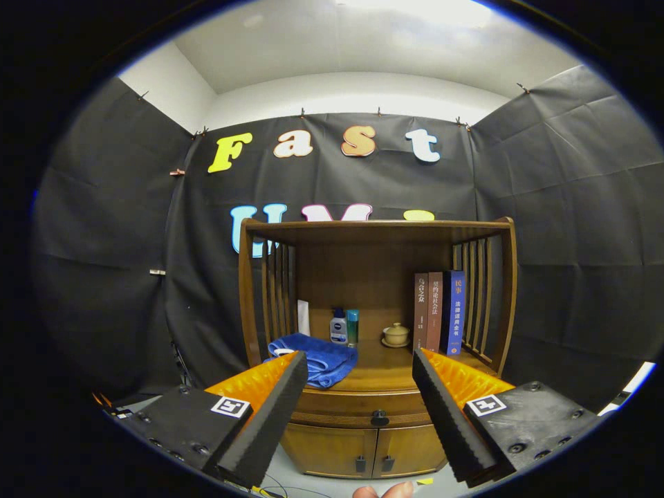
So how far away from us is the surface at (241, 350) in this picture?
=> about 1.060 m
Camera-wise, the surface at (379, 318) or the surface at (348, 387), which is closer?
=> the surface at (348, 387)
How far from the camera would you say the surface at (382, 108) is?
=> about 1.301 m
